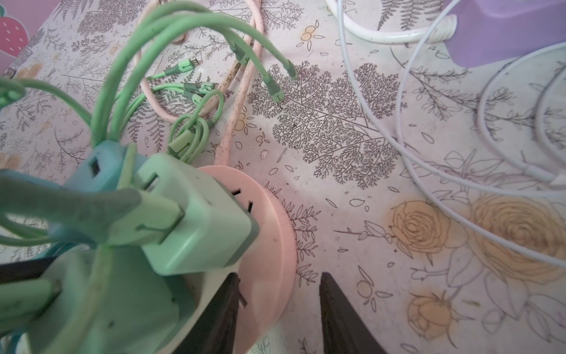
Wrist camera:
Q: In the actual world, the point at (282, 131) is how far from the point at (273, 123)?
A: 0.4 inches
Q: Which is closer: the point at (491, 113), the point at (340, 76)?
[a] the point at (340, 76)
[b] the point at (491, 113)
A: b
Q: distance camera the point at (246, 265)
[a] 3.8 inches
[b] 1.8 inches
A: a
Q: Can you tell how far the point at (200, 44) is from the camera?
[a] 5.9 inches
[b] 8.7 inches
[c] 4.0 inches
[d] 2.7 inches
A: b
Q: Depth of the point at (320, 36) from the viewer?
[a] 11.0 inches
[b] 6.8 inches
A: b
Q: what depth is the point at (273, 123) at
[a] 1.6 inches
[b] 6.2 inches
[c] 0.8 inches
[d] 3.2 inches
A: b
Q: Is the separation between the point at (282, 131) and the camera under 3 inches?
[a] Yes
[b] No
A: b
